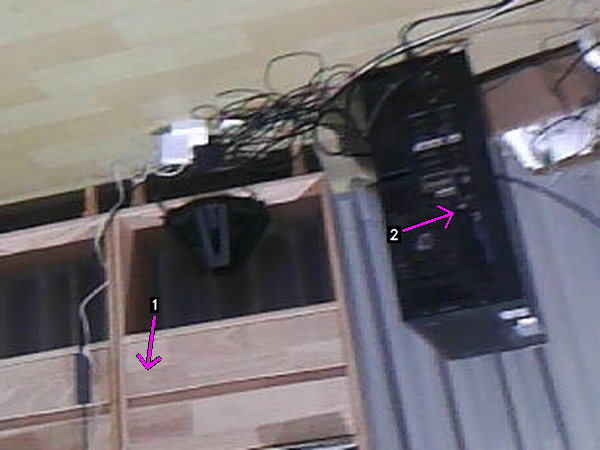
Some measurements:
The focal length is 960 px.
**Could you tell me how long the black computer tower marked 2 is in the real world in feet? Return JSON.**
{"value_ft": 2.3}

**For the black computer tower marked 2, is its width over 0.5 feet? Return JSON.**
{"value": true}

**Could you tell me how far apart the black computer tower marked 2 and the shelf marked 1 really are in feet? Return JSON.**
{"value_ft": 2.8}

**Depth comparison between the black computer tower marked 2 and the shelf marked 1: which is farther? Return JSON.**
{"value": "shelf"}

